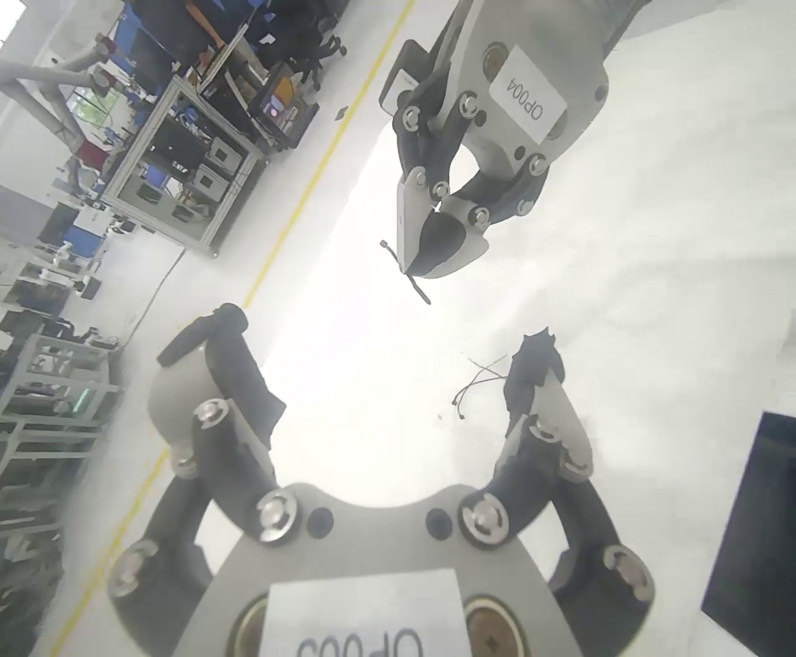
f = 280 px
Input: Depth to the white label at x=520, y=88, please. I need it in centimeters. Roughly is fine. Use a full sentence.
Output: The z-distance from the camera to the white label at x=520, y=88 is 12 cm.
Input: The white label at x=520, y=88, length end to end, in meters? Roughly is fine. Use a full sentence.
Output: Measured along its longest side, the white label at x=520, y=88 is about 0.04 m.
